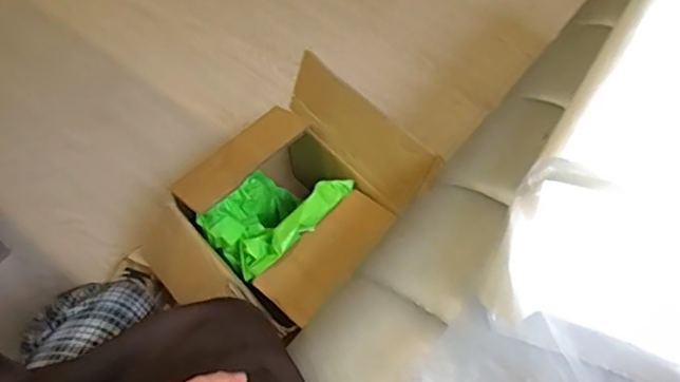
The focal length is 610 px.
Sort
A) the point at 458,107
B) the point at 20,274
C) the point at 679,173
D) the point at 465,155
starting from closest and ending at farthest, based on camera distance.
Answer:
the point at 679,173 → the point at 465,155 → the point at 20,274 → the point at 458,107

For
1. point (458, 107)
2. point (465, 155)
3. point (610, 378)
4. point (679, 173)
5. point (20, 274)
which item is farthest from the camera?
point (458, 107)

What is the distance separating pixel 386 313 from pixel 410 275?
0.046 metres

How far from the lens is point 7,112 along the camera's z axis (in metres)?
1.270

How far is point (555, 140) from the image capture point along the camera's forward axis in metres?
0.588

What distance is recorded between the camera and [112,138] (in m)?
1.330

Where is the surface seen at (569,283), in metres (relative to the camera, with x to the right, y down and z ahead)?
(0.193, 0.078, 0.514)

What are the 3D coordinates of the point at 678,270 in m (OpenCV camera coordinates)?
(0.286, 0.067, 0.517)

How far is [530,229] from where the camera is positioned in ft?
1.753

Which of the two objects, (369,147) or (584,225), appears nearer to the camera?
(584,225)

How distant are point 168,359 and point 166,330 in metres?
0.027

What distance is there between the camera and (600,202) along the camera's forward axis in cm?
54.3

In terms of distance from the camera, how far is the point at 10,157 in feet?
4.030

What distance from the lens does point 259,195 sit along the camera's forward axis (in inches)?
36.97

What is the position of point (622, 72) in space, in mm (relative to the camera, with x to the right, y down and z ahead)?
(281, -118, 609)

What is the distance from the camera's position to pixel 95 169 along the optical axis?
1.274 m

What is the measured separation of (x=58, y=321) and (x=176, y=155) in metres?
0.757

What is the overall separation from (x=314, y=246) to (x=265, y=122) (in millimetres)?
203

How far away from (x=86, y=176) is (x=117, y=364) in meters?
0.843

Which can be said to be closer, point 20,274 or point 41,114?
point 20,274

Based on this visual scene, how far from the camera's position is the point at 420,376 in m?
0.508

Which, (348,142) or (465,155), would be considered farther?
(348,142)

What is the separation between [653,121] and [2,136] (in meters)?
1.189
